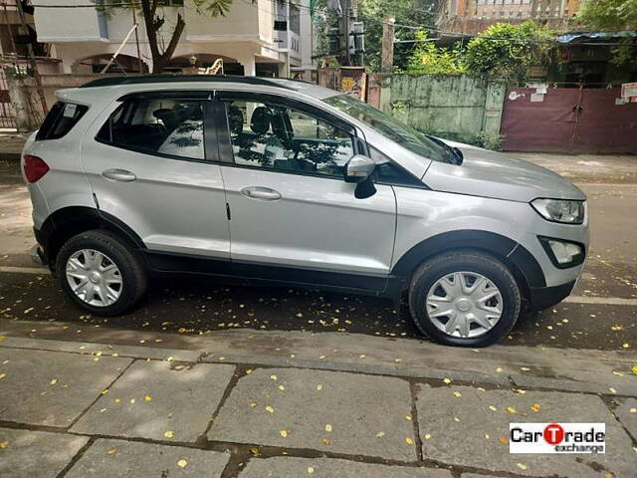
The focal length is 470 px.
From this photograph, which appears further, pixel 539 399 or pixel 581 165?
pixel 581 165

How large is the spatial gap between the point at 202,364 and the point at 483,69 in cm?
1335

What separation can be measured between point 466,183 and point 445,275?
2.09 ft

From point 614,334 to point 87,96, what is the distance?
4.53 metres

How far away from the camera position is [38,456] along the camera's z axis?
229 cm

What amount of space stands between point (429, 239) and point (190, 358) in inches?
70.1

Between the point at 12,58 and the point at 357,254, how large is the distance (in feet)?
54.3

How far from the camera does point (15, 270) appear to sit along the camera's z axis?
4.95 metres

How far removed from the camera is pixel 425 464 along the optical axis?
2250 mm

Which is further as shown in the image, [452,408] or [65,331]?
[65,331]

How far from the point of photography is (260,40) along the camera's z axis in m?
14.2

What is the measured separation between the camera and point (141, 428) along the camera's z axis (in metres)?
2.47

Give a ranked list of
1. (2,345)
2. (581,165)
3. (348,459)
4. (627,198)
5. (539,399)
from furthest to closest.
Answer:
1. (581,165)
2. (627,198)
3. (2,345)
4. (539,399)
5. (348,459)

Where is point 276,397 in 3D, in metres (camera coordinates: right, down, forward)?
(-0.24, 0.91, 2.72)

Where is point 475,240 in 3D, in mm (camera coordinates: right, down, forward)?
(1058, 10, 3186)

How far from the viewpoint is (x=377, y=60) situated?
2364 cm

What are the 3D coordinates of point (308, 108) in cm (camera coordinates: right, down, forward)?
(-8, -94, 339)

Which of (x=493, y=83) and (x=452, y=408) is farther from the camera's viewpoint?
(x=493, y=83)

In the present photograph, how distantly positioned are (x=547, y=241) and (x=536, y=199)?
29 cm

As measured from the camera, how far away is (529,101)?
496 inches

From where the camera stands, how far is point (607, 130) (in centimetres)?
1267

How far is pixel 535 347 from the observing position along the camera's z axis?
11.4ft

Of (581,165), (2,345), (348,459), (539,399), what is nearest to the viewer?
(348,459)
